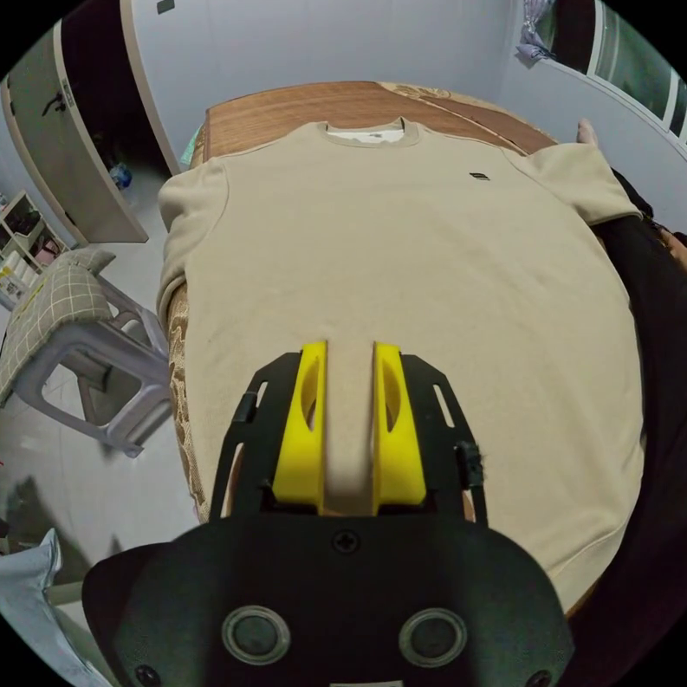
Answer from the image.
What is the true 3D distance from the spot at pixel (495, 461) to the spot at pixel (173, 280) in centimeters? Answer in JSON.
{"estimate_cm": 37.0}

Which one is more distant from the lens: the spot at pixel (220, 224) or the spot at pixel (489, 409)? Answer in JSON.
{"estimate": "spot at pixel (220, 224)"}

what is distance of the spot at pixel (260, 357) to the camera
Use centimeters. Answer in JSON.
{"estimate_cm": 18.6}

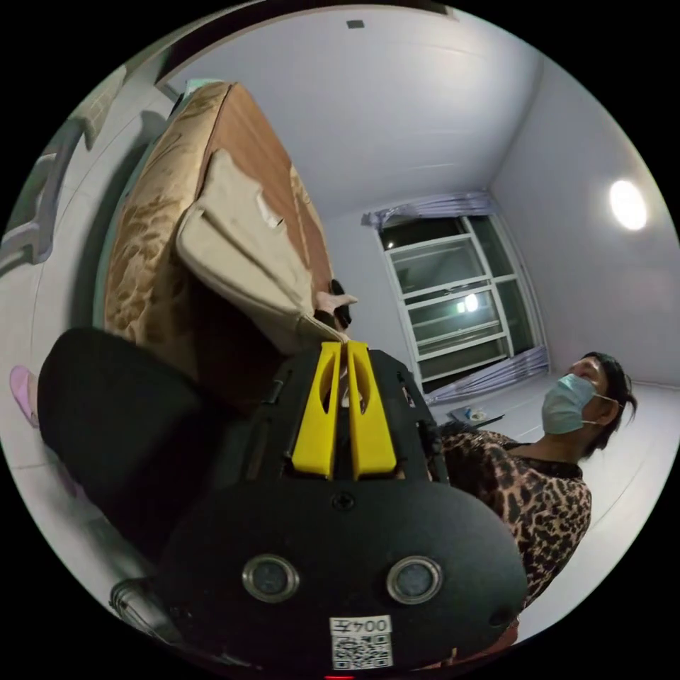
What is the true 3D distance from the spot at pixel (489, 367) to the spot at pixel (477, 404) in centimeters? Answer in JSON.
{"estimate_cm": 56.0}

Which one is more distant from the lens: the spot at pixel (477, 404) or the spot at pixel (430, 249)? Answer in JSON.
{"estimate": "spot at pixel (430, 249)"}

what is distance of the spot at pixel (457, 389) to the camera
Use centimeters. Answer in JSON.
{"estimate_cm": 246.4}

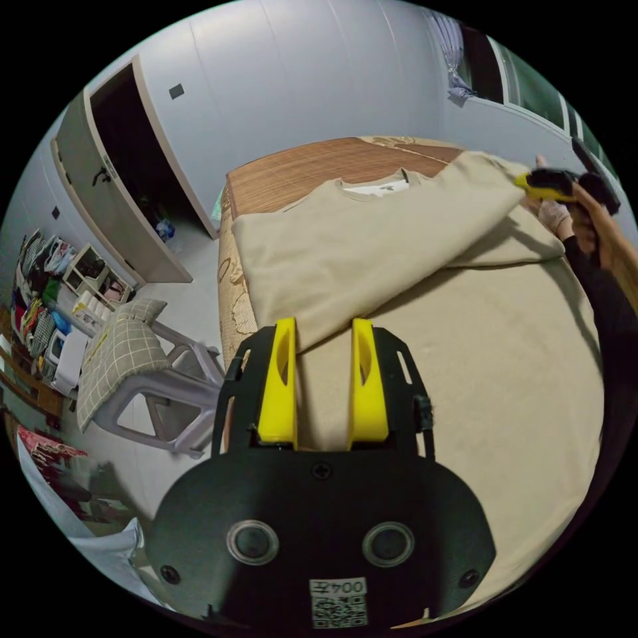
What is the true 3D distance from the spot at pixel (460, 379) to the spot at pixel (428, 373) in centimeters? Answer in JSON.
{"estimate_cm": 3.5}

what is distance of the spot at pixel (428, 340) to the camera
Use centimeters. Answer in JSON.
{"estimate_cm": 17.1}

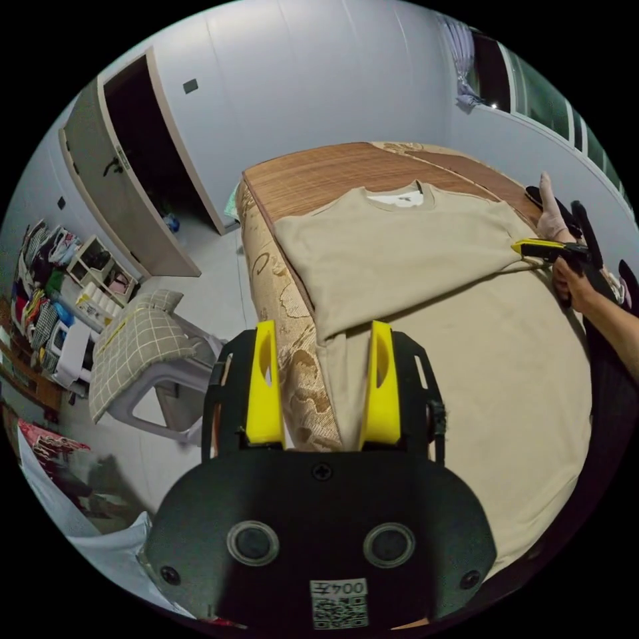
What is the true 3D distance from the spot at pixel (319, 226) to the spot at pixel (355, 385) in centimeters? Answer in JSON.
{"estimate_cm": 31.6}

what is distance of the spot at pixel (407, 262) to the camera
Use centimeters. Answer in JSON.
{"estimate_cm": 28.3}

